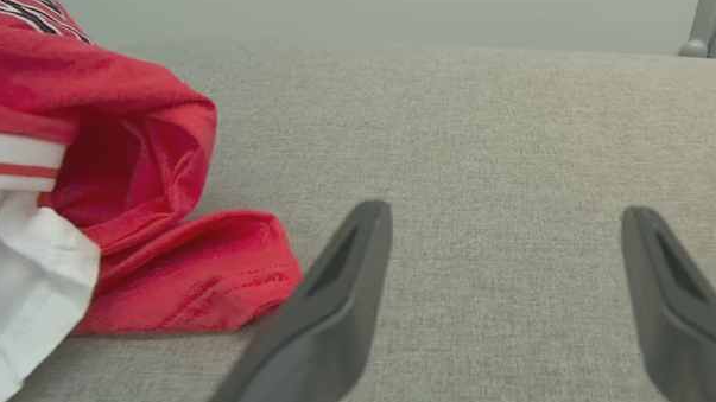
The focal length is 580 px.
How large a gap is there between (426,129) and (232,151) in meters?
0.10

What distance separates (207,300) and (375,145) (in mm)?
127

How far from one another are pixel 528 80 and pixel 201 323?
0.824 ft

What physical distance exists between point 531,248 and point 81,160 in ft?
0.59

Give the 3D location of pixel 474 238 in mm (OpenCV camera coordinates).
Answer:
(49, 16, 243)

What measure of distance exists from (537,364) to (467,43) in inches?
25.74

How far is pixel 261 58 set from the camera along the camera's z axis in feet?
1.38

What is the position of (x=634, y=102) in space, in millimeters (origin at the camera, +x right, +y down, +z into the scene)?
(168, -61, 329)

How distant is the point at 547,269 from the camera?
22.5 centimetres

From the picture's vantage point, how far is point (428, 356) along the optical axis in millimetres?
203

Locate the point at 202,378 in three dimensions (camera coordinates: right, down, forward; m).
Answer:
(-0.051, 0.060, 0.210)

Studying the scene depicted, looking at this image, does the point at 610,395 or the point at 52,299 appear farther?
the point at 52,299

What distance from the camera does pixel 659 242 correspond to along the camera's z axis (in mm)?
89

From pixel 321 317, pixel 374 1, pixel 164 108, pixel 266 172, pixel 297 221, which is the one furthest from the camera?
pixel 374 1

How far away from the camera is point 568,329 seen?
20.3cm

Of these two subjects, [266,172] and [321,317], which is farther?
[266,172]

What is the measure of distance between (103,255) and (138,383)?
0.05 m

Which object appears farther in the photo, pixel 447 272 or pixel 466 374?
pixel 447 272

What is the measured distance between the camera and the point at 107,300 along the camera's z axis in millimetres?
229

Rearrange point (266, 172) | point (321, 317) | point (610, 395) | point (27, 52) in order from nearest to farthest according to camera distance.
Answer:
1. point (321, 317)
2. point (610, 395)
3. point (27, 52)
4. point (266, 172)

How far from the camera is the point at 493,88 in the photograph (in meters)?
0.35

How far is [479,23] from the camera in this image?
764 millimetres

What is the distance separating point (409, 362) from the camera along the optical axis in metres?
0.20
